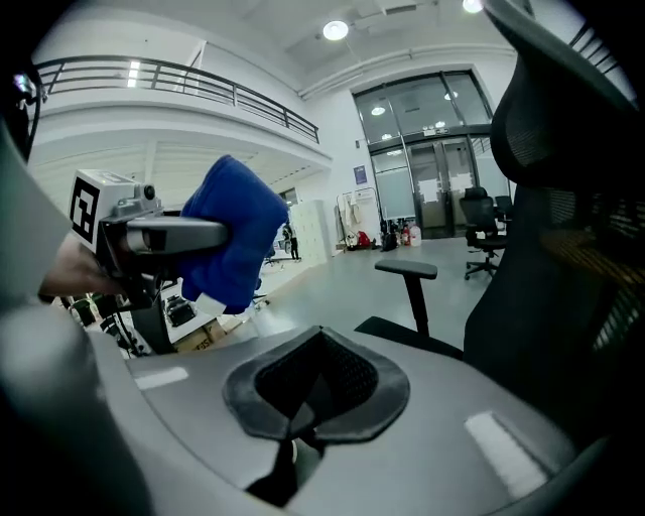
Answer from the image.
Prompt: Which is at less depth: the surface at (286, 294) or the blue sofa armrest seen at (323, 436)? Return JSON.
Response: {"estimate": null}

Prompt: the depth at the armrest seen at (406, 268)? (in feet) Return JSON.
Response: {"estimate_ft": 1.6}

